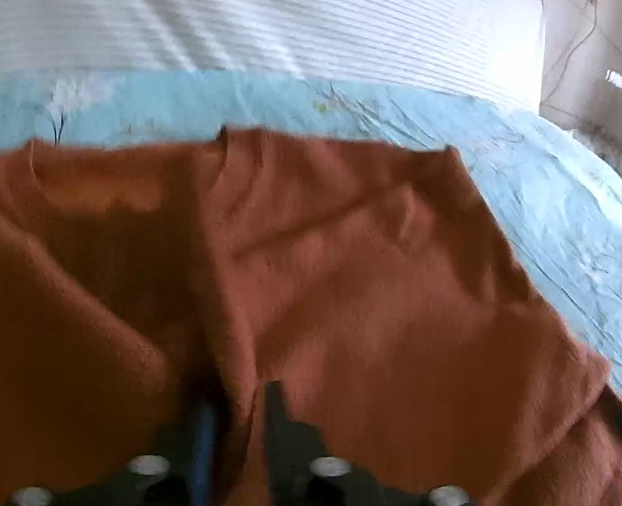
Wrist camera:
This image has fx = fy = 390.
the surface at (226, 219) camera distance - 20.9 cm.
farther from lens, the surface at (212, 117) or the sweater at (372, 271) - The surface at (212, 117).
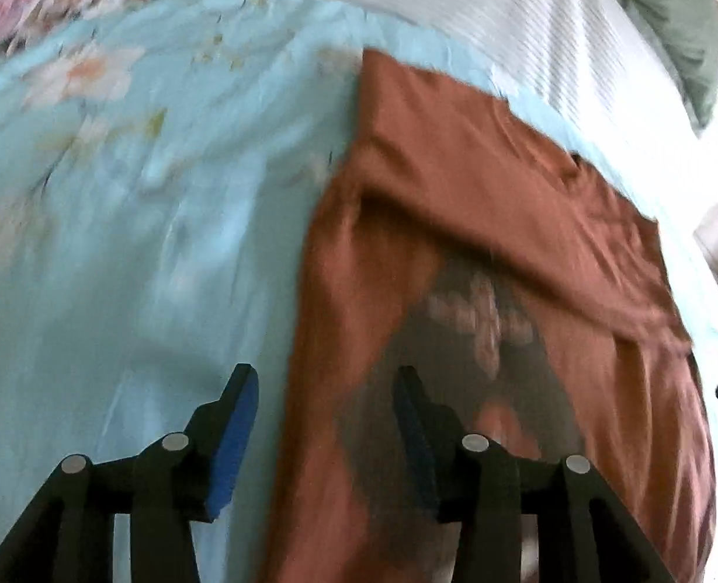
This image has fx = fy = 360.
the light blue floral bedspread at (99, 239) camera distance - 13.3 cm.
farther from lens, the surface at (356, 25) or the surface at (455, 315) - The surface at (356, 25).
